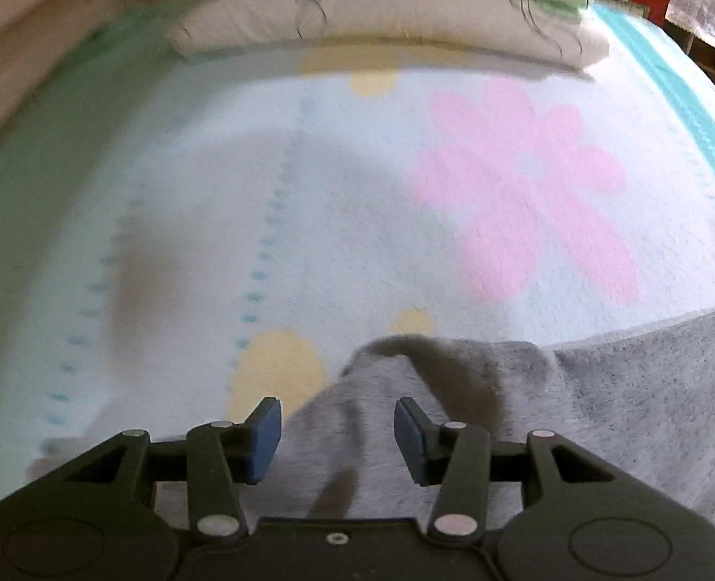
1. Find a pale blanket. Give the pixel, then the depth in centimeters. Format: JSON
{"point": [281, 187], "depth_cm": 33.5}
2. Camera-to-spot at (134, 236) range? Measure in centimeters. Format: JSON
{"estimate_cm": 31.6}
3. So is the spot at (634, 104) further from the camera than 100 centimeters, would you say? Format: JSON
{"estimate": false}
